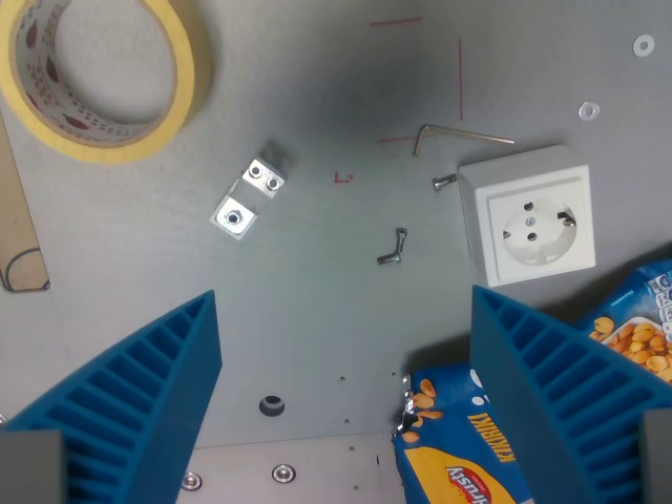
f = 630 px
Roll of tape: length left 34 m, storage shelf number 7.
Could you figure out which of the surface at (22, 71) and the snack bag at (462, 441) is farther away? The snack bag at (462, 441)
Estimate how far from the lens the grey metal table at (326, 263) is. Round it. 16 inches
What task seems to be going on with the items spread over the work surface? Picking up or sorting small objects
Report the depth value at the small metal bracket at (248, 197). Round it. 15 inches
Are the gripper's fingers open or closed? Open
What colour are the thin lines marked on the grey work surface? Red
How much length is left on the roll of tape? 34 m
